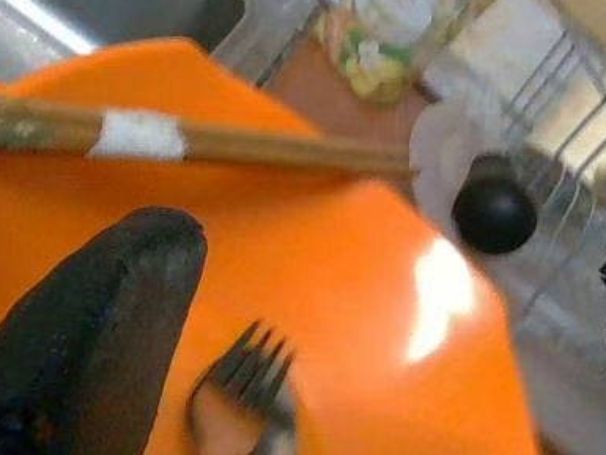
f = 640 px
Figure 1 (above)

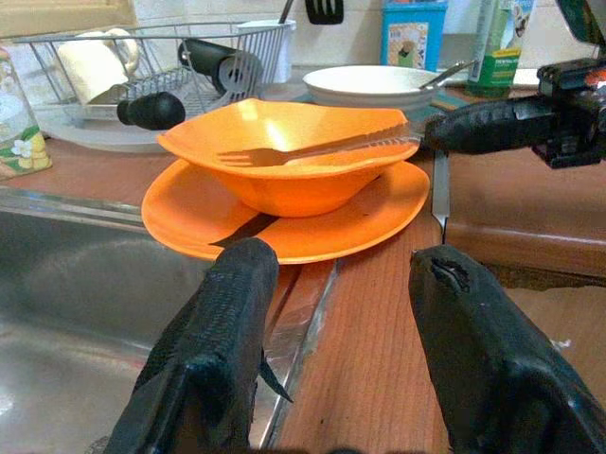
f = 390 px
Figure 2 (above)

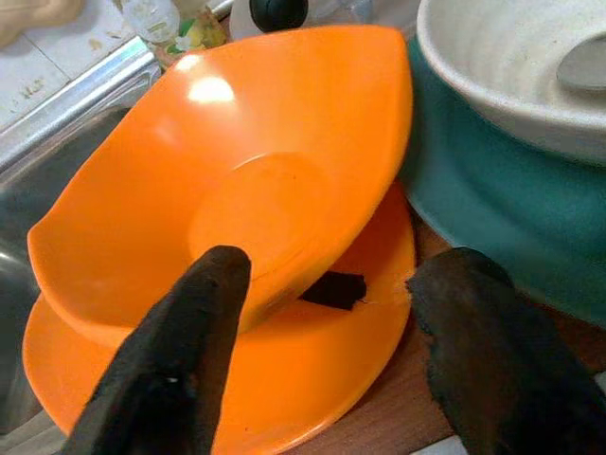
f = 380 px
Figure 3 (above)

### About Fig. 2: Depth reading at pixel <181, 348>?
0.061 m

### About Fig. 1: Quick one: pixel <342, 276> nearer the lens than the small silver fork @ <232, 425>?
No

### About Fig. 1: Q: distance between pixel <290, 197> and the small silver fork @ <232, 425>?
0.077 m

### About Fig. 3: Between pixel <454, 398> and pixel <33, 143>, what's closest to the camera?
Pixel <454, 398>

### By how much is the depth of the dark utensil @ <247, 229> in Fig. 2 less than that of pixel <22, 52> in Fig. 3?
0.220 m

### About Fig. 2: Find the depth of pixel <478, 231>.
0.303 m

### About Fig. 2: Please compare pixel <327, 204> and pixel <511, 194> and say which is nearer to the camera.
Pixel <327, 204>

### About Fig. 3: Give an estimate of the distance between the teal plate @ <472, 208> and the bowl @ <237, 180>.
0.147 m

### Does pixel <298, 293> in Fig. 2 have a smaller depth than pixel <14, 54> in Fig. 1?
Yes

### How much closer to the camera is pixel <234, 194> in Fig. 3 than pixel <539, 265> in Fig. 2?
0.068 m

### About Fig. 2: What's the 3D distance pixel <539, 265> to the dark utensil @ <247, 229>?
0.235 m

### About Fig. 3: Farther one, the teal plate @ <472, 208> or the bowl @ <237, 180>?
The bowl

